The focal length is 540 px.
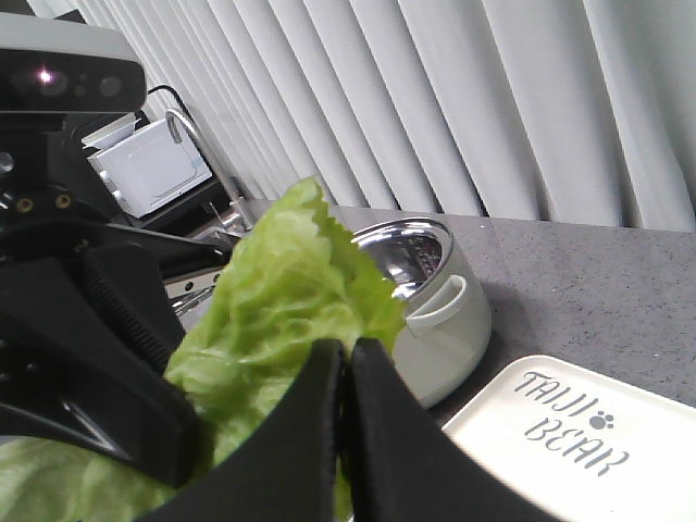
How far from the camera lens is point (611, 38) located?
56.6 centimetres

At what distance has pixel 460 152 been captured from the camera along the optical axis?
2.860ft

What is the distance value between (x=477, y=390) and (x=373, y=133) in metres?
0.582

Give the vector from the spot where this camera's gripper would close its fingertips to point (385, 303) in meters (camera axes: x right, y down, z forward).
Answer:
(0.010, -0.015, 0.017)

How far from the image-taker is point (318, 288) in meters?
0.129

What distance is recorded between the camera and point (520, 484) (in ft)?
1.451

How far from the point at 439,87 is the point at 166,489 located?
0.753 metres

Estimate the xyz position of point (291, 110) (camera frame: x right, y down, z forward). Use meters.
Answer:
(-0.111, -0.278, 1.098)

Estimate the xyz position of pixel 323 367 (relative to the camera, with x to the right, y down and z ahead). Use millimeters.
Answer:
(-4, 23, 101)

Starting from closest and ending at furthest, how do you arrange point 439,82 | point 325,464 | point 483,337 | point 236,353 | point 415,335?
point 325,464 → point 236,353 → point 415,335 → point 483,337 → point 439,82

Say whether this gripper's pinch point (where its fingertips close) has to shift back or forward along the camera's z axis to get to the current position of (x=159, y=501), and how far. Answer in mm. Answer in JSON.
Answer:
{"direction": "forward", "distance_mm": 26}

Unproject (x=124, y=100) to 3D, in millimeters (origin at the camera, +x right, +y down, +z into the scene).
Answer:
(-85, -56, 207)

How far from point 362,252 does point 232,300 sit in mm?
35

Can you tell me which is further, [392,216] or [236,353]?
[392,216]

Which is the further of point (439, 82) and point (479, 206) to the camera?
point (479, 206)

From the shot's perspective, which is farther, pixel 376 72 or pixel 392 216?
pixel 392 216

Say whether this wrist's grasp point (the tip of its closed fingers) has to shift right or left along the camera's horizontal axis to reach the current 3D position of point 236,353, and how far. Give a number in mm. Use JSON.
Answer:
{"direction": "left", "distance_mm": 27}

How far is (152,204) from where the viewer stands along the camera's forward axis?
1481 mm

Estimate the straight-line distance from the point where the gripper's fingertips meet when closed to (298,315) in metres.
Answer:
0.020

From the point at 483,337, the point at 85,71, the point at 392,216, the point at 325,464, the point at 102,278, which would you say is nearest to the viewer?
the point at 325,464

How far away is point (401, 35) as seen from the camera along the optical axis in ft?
2.720

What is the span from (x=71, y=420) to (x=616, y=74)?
613mm

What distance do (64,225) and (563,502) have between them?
1.314ft

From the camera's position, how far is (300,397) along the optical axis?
9.0cm

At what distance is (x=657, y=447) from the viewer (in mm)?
416

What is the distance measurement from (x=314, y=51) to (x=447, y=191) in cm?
34.4

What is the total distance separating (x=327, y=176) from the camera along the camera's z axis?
1.206m
